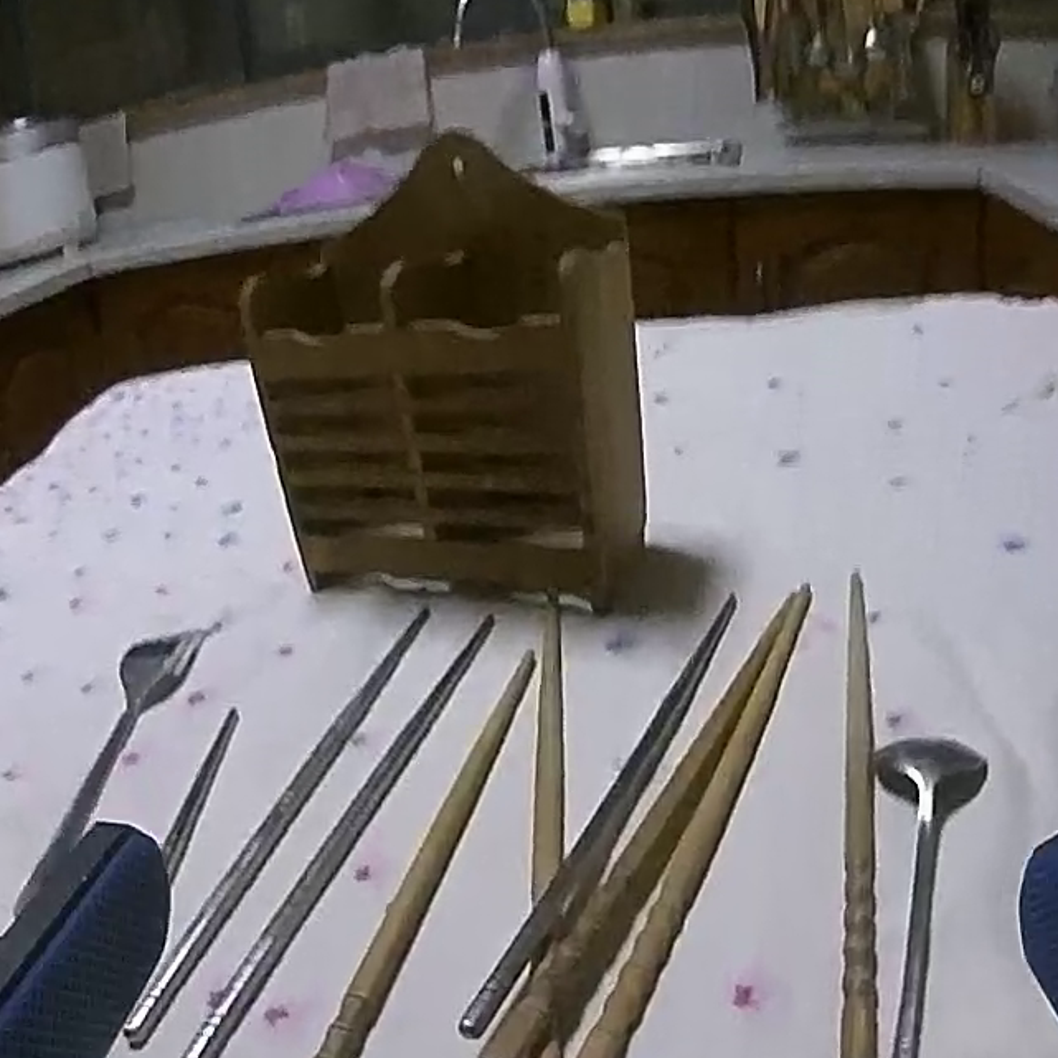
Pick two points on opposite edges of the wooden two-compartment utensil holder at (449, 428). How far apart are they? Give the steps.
Physical size: about 19.4 cm
Edges: (427, 144), (456, 593)
Size in the image = sqrt((456 - 427)^2 + (593 - 144)^2) = 450 px
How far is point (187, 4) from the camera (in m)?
2.01
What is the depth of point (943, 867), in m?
0.25
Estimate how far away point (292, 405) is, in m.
0.41
